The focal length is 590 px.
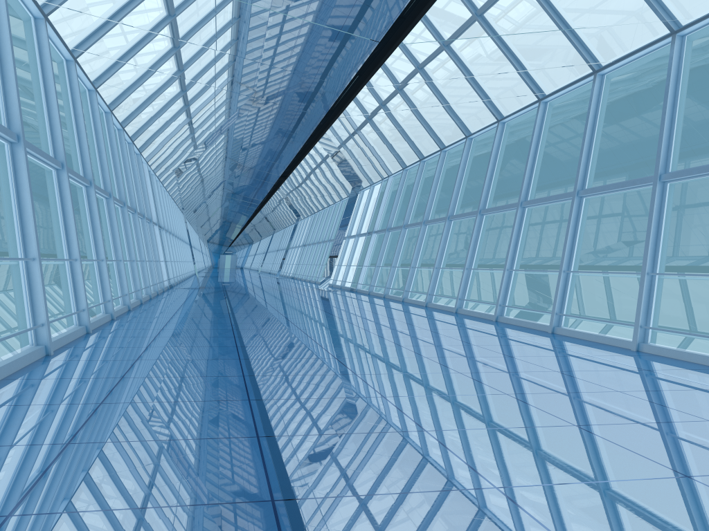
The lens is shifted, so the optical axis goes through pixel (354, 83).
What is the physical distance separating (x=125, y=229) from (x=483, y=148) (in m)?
27.8

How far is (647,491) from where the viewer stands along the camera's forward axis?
8.73 ft

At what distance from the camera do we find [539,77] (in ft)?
34.3

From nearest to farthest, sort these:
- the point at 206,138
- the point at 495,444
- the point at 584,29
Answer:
1. the point at 495,444
2. the point at 584,29
3. the point at 206,138

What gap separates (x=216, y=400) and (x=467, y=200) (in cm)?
3193

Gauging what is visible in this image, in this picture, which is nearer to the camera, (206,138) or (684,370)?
(684,370)

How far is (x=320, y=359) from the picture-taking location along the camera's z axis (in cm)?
616

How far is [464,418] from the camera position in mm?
3867

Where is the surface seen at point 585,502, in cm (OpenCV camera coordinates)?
(99, 180, 252)

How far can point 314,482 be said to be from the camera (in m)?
2.67

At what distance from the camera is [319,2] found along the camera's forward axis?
6.48 meters

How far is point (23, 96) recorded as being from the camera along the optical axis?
1031 inches

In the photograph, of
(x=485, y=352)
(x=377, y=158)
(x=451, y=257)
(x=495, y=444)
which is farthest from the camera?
(x=451, y=257)

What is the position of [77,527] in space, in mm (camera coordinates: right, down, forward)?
(-1026, 1646, 2169)

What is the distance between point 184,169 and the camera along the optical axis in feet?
70.2

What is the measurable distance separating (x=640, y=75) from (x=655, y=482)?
158ft

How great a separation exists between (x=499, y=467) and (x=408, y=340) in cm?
521

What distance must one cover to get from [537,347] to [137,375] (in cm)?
495

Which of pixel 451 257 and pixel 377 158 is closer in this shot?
pixel 377 158

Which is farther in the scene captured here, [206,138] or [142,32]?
[206,138]

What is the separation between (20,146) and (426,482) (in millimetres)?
5673

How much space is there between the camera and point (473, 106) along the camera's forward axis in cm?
1204

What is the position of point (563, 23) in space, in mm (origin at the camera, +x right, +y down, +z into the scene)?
(2677, -767, 7491)
